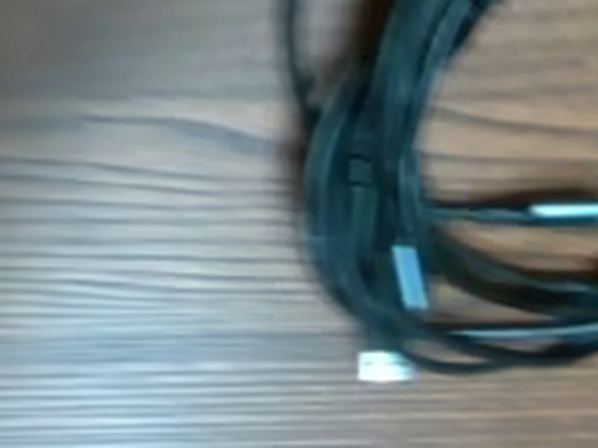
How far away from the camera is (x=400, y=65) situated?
254 mm

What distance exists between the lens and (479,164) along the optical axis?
0.294m

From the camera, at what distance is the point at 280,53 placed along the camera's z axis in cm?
26.4

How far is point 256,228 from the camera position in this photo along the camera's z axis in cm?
28.6

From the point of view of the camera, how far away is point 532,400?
0.339 metres

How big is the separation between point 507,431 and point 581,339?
4.0 centimetres

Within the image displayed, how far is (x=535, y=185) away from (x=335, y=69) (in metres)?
0.073

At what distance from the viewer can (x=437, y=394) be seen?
329mm

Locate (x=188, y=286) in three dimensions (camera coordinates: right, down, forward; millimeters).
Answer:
(-33, 18, 290)

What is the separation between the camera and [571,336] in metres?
0.323

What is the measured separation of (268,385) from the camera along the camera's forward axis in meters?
0.312

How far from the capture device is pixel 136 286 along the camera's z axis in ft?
0.938

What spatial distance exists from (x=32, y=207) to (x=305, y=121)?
78 millimetres

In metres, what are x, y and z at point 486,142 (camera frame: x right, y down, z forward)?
(0.052, -0.024, 0.291)

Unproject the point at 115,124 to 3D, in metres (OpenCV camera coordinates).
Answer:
(-0.049, -0.027, 0.262)
